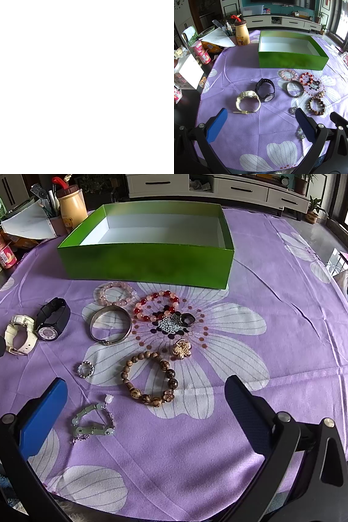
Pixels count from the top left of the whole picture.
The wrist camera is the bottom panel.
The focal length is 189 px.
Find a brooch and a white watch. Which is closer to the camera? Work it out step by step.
Brooch: pixel (182, 349), depth: about 21.1 cm
White watch: pixel (20, 334), depth: about 26.6 cm
Depths: 21.1 < 26.6
Answer: brooch
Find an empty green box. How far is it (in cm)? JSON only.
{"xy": [147, 265], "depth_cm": 26.8}
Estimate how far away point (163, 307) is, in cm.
26.7
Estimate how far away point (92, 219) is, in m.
0.356
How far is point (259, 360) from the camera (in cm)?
20.1
